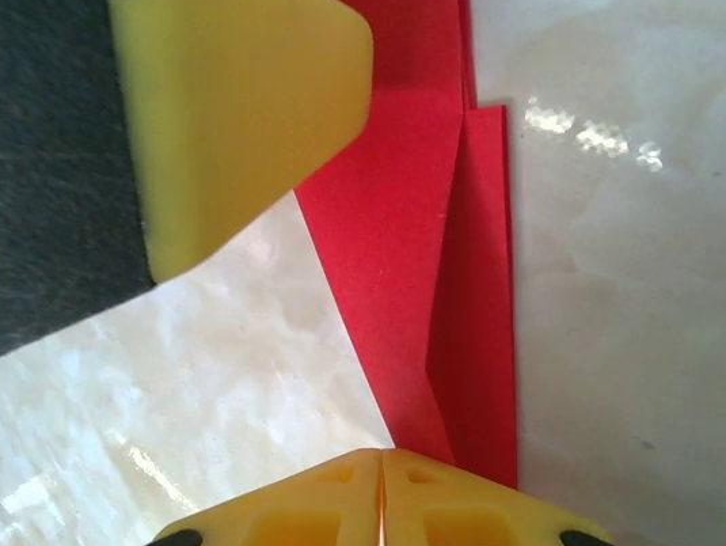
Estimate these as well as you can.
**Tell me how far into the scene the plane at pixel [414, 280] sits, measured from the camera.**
90 mm

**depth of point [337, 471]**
81 mm

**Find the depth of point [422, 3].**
79 mm

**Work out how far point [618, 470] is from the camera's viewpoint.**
76 mm

